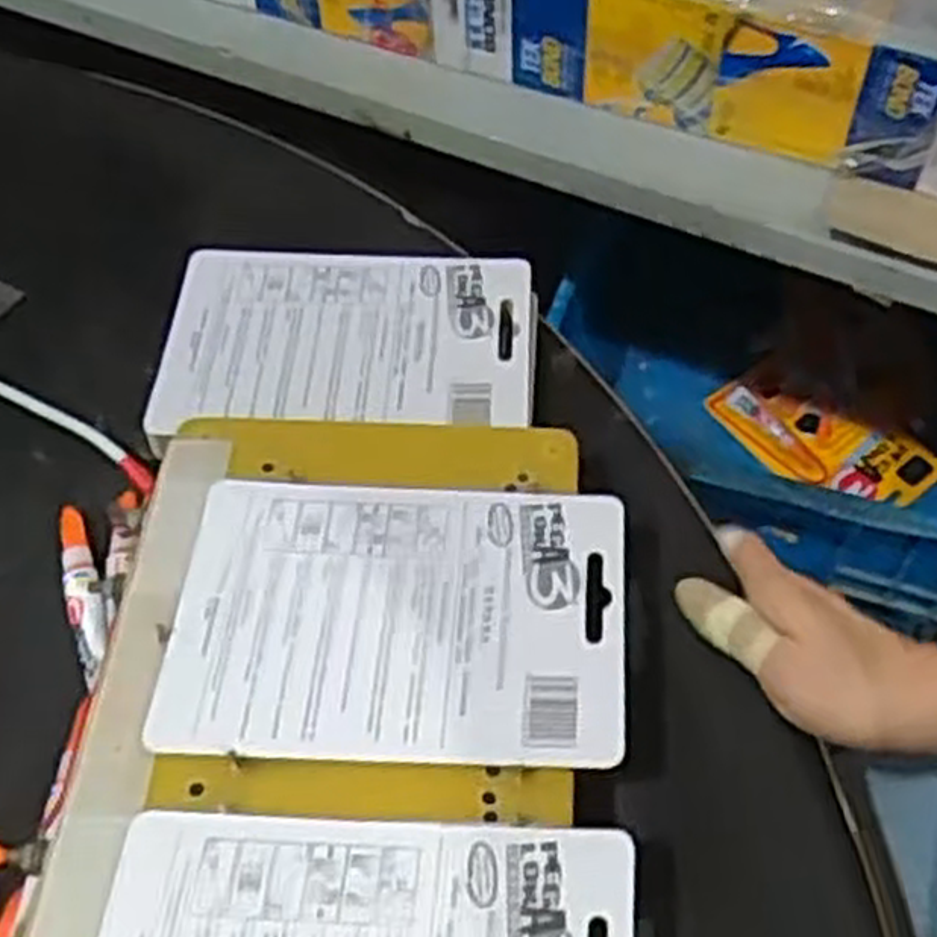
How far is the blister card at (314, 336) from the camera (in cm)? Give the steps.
Opposite edges: (161, 354), (534, 354)
Physical size ≈ 18.0 cm
Size in pixels = 534 − 161 = 373 px
Focal length ≈ 1160 px
Distance from the camera = focal length × physical size ÷ size in pixels = 1160 × 18.0 ÷ 373 = 56.0 cm
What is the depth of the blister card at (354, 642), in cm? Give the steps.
Opposite edges: (173, 617), (625, 636)
Physical size ≈ 17.0 cm
Size in pixels = √((625 − 173)² + (636 − 617)²) = 452 px
Distance from the camera = focal length × physical size ÷ size in pixels = 1160 × 17.0 ÷ 452 = 43.6 cm
